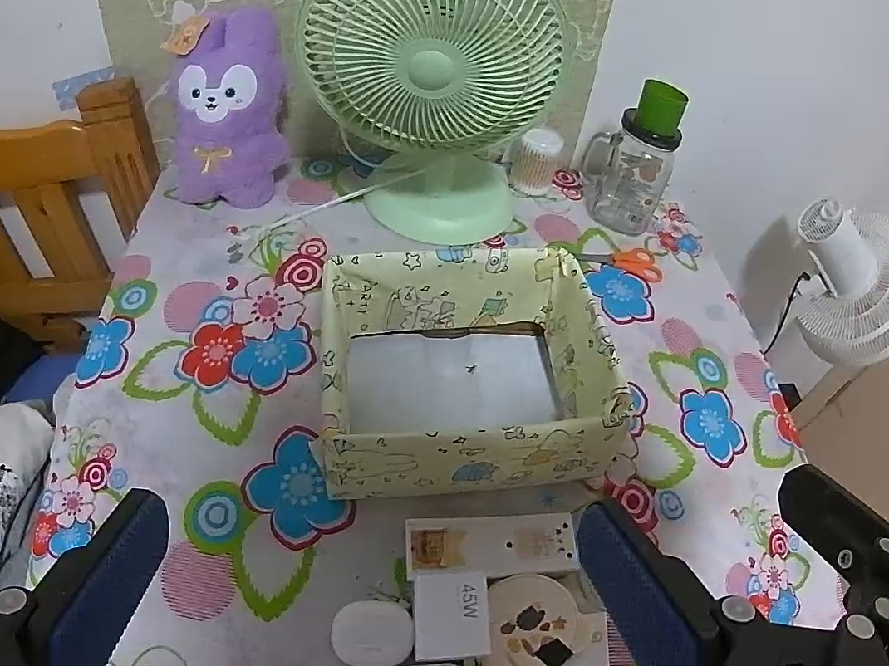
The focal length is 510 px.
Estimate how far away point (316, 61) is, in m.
0.362
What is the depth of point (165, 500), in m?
0.354
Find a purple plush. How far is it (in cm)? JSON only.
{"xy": [228, 82], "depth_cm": 46.8}
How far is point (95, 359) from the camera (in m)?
0.431
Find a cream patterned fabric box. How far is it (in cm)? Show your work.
Location: (445, 289)
Edges: (462, 247), (479, 489)
Size in pixels = sqrt((479 - 462)**2 + (489 - 247)**2) = 243 px
Real size ~ 17.7 cm
Depth = focal length * real size / size in pixels = 510 * 17.7 / 243 = 37.1 cm
